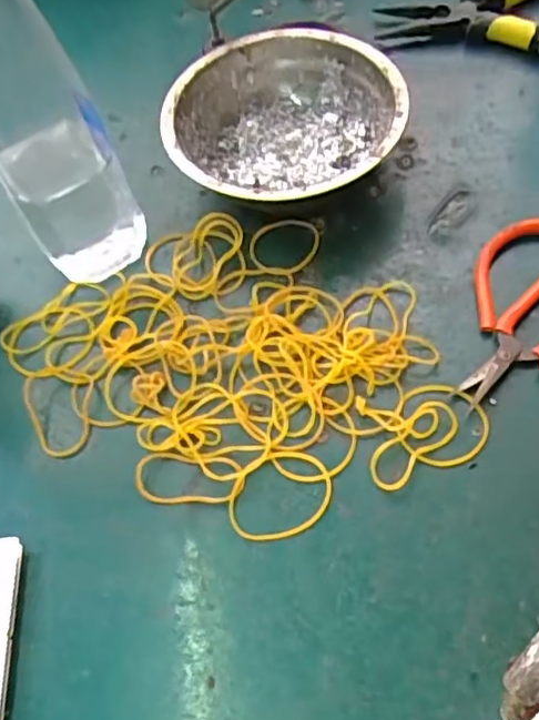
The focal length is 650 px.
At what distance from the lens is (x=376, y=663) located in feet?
0.790

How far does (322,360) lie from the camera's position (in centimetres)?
31.8

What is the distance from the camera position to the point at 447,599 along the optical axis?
0.822 feet

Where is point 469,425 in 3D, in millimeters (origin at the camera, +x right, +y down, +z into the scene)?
(91, 30, 288)

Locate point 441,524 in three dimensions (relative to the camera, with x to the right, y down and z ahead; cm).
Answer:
(7.4, 7.0, 26.8)

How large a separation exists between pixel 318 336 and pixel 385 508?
0.093 metres

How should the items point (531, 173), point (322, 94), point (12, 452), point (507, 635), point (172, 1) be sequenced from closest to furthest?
point (507, 635), point (12, 452), point (531, 173), point (322, 94), point (172, 1)

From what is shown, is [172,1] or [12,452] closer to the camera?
[12,452]

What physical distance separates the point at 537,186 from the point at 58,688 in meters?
0.333

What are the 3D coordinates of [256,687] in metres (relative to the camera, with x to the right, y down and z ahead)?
(-0.005, 0.127, 0.243)

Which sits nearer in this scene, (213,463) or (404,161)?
(213,463)

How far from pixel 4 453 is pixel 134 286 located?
4.12 inches

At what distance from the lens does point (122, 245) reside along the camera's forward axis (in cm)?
37.2

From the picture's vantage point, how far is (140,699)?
9.74 inches

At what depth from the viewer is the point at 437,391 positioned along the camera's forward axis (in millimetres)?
300

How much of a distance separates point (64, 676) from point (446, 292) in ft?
0.801

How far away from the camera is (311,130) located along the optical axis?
0.378 m

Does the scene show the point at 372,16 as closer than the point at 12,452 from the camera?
No

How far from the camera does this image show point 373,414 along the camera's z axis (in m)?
0.297

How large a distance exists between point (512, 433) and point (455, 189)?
0.148 meters

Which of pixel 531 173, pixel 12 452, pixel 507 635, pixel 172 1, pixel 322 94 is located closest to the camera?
pixel 507 635

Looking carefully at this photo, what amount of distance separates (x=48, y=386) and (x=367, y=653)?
0.667ft

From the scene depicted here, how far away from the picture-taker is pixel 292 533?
275 millimetres
